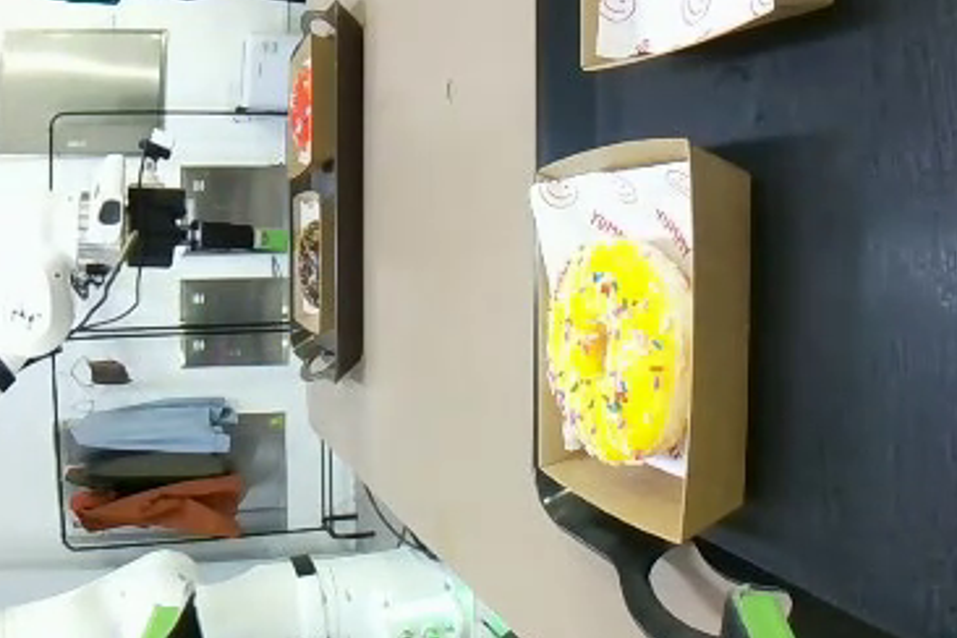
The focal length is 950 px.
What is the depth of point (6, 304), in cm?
93.1
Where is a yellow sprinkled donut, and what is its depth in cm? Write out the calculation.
Position in the image: (615, 349)
Edges: (619, 241), (619, 464)
Size in pixels = 464 - 241 = 223 px
Actual size ~ 8.5 cm
Distance = focal length * actual size / size in pixels = 950 * 8.5 / 223 = 36.2 cm
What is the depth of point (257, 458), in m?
4.317
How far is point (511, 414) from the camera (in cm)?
57.1
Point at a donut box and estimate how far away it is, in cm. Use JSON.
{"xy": [644, 9], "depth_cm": 34.5}
